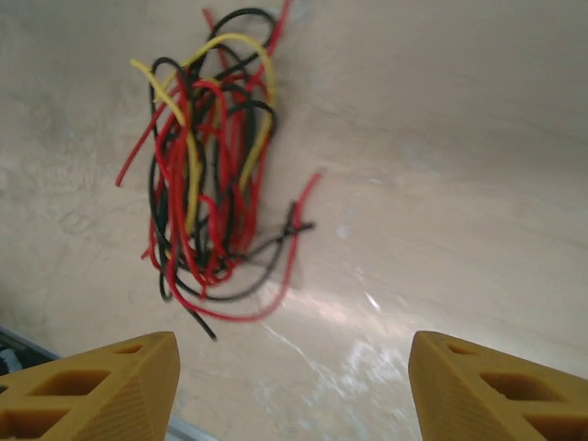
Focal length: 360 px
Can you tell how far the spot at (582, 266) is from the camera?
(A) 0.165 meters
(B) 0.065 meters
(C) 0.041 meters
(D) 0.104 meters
(A)
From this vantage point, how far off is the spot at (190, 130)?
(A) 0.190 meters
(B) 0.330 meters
(A)
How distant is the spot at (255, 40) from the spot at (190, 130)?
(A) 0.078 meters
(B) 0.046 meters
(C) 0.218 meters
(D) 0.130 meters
(A)
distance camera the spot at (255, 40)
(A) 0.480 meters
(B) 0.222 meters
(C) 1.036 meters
(B)
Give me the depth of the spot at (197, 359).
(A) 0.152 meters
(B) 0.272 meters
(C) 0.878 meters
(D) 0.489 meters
(B)
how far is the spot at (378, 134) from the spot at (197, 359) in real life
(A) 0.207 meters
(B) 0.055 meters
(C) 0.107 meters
(A)
